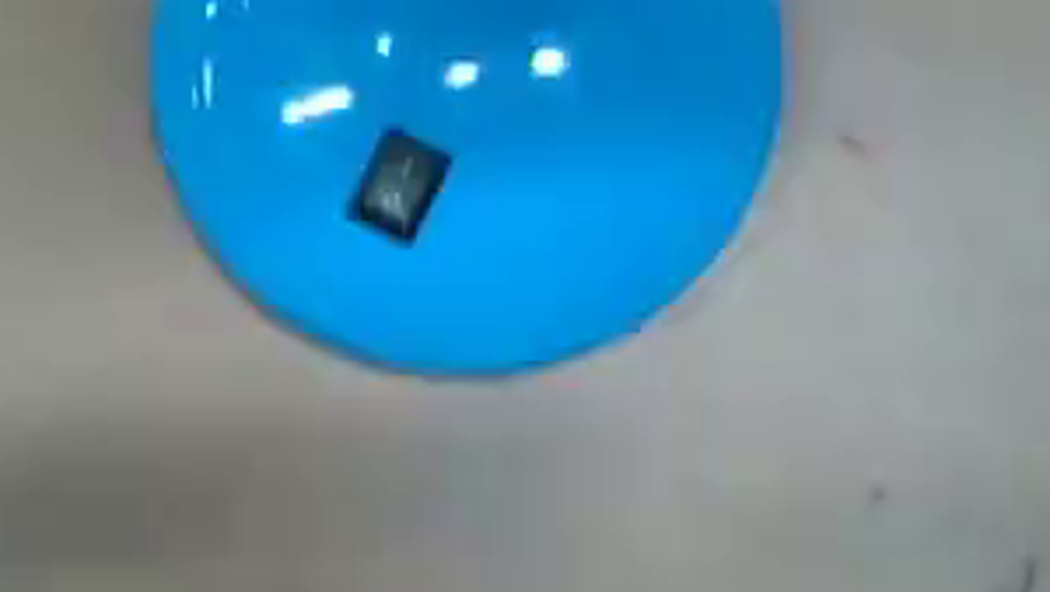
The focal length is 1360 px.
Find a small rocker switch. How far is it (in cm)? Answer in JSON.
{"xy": [397, 183], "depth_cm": 26.8}
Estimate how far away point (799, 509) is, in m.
0.299
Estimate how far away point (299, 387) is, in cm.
30.0
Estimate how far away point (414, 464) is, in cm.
29.9
